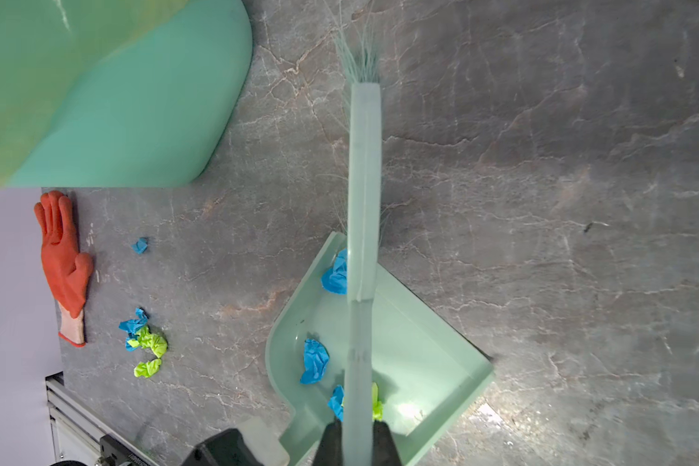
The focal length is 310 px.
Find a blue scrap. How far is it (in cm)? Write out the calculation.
Location: (316, 359)
Edge pixels: (312, 383), (318, 341)
Size in pixels = √((318 − 312)² + (383 − 341)²) = 42 px
Physical size ≈ 3.4 cm
Distance from the camera = focal length × physical size / size in pixels = 310 × 3.4 / 42 = 25.1 cm
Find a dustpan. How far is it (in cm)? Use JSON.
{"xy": [430, 370], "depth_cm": 22.7}
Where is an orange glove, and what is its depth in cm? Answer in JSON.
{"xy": [67, 266], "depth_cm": 46.3}
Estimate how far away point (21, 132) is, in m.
0.176
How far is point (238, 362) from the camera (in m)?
0.328
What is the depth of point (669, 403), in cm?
16.6
